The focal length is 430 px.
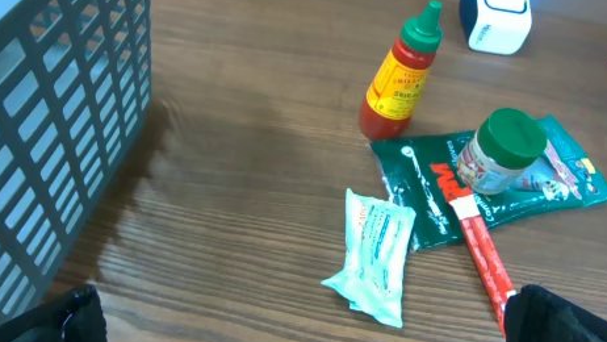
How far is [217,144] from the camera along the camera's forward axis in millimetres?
488

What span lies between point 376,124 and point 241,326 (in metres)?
0.266

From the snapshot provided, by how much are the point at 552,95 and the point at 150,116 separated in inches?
22.59

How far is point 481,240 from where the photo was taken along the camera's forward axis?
0.446 meters

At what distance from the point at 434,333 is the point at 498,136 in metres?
0.209

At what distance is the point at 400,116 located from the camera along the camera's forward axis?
1.595 feet

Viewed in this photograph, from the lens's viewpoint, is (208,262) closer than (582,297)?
Yes

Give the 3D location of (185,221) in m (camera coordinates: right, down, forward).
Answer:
(-0.117, 0.050, 0.430)

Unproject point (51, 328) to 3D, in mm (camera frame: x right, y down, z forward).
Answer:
(-46, 28, 79)

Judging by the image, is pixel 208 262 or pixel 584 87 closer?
pixel 208 262

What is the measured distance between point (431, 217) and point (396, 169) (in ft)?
0.224

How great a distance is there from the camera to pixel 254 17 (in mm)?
623

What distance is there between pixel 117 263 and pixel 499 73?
22.85 inches

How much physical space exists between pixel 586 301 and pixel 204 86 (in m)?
0.499

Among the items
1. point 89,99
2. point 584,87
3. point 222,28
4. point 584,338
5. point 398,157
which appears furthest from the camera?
point 584,87

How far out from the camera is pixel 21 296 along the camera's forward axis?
313 millimetres

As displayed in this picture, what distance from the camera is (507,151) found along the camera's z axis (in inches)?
16.93

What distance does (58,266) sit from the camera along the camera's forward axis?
0.364 metres

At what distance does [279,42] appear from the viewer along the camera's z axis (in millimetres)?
600

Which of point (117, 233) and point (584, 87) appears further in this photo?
point (584, 87)

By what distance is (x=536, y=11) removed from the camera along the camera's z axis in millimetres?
758

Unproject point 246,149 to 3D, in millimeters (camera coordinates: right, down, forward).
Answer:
(-65, -25, 489)

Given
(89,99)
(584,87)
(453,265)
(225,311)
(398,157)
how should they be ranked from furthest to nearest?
(584,87) → (398,157) → (453,265) → (225,311) → (89,99)
